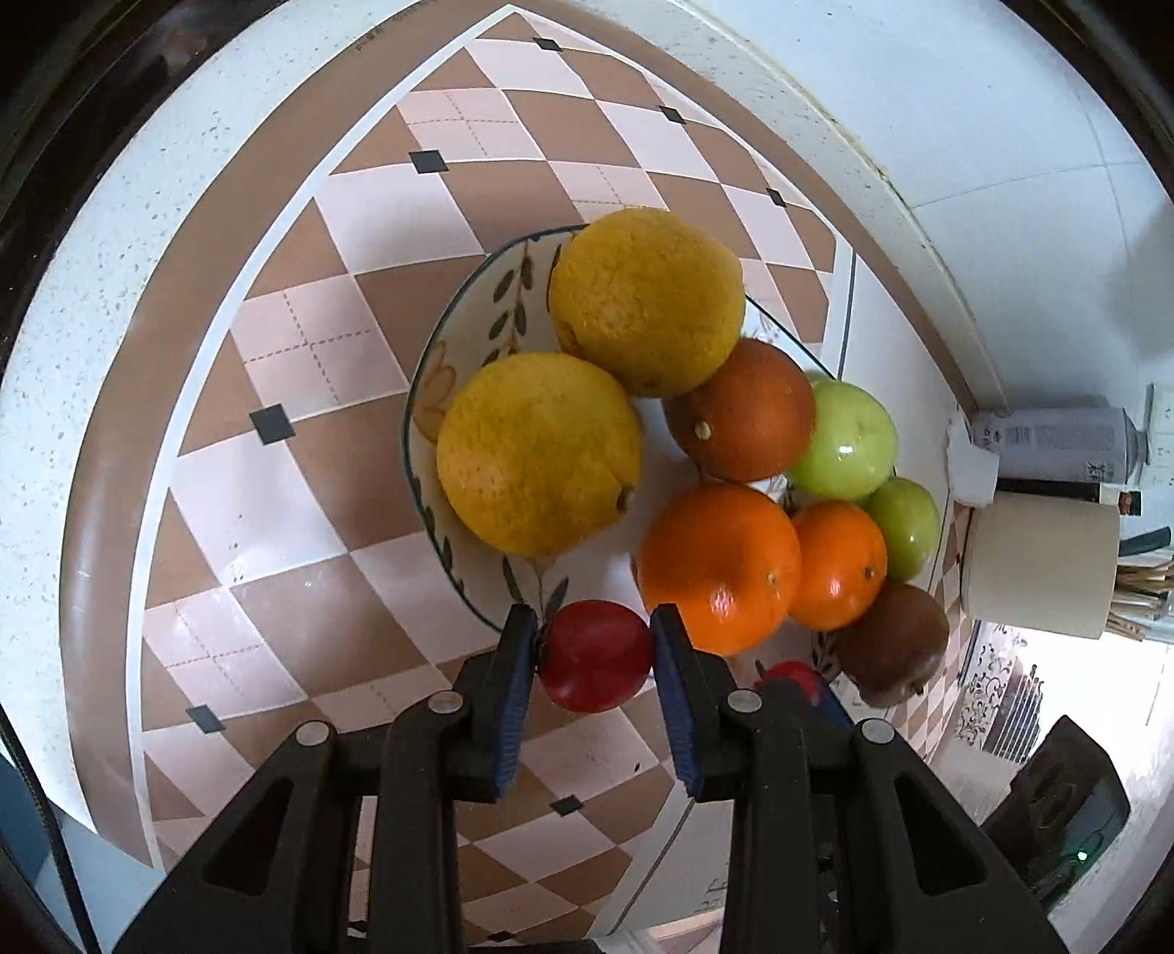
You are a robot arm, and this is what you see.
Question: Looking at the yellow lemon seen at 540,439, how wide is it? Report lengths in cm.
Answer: roughly 5.3 centimeters

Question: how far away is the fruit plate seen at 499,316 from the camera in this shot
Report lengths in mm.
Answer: 139 millimeters.

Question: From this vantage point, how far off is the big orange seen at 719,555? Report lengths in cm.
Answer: That's 14.1 centimeters.

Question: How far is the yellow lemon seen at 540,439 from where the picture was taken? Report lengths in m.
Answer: Somewhere near 0.102 meters.

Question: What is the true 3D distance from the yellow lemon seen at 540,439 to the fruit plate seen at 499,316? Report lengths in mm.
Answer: About 62 millimeters.

